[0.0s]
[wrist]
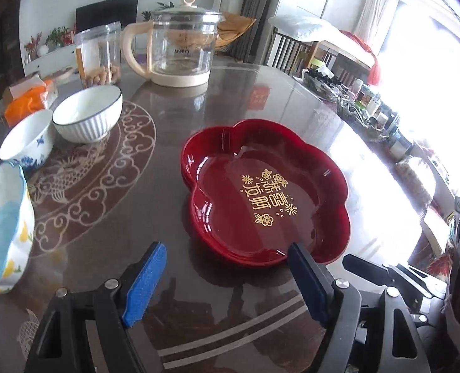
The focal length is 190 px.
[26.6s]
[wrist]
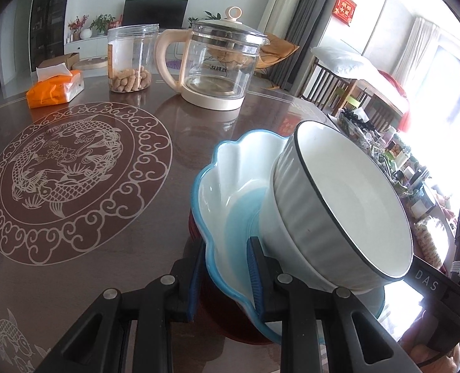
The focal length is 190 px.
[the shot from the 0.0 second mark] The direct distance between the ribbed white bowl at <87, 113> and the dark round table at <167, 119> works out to 5.4 inches.
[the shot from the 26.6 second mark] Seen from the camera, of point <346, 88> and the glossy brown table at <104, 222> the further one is point <346, 88>.
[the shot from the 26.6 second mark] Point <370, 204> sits 4.8 inches from the camera.
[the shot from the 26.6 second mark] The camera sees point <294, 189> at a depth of 3.2 inches.
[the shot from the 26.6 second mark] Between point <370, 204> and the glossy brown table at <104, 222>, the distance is 9.7 inches.
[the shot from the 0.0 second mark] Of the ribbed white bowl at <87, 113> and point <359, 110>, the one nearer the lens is the ribbed white bowl at <87, 113>.
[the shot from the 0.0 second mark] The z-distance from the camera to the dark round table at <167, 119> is 11.3 inches.
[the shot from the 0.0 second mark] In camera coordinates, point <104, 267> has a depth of 5.5 inches.
